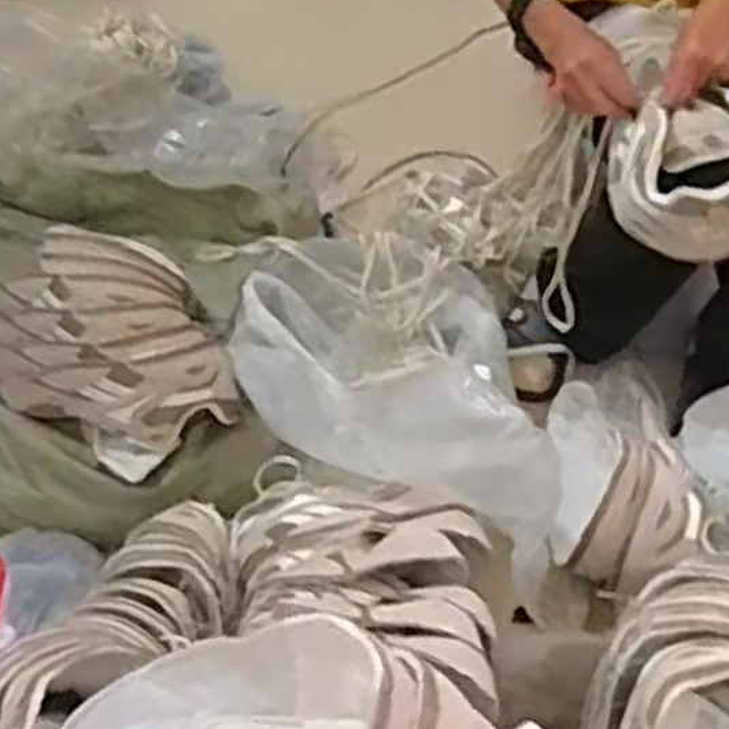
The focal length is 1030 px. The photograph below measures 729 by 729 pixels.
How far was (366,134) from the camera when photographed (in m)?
1.717

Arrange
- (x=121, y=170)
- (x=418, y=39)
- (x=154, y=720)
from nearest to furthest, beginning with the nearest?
1. (x=154, y=720)
2. (x=121, y=170)
3. (x=418, y=39)

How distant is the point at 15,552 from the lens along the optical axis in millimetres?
1075

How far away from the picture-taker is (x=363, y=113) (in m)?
1.703

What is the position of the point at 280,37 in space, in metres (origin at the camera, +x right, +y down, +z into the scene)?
(-0.182, -0.699, 2.194)

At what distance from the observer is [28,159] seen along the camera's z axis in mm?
1460

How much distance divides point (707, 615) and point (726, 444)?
393 mm

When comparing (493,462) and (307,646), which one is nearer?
(307,646)

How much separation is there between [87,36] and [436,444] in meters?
0.970

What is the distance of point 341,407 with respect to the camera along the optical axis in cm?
106.5

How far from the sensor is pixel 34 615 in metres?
0.978

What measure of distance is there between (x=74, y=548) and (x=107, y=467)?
3.86 inches

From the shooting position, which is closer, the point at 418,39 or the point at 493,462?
the point at 493,462

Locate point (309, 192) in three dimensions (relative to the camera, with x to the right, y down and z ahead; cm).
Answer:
(-7.7, -23.5, 140.3)

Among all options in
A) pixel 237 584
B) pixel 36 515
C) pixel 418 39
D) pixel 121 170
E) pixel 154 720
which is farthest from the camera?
pixel 418 39

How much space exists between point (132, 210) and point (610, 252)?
67.7cm

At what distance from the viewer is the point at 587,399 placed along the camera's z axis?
3.947 feet

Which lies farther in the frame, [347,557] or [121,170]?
[121,170]

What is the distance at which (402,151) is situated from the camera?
1714 mm

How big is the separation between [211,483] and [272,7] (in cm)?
145.7

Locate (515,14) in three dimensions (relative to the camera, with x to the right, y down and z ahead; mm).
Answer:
(171, -398, 1178)

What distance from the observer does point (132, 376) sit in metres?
1.087

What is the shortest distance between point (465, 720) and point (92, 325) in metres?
0.686
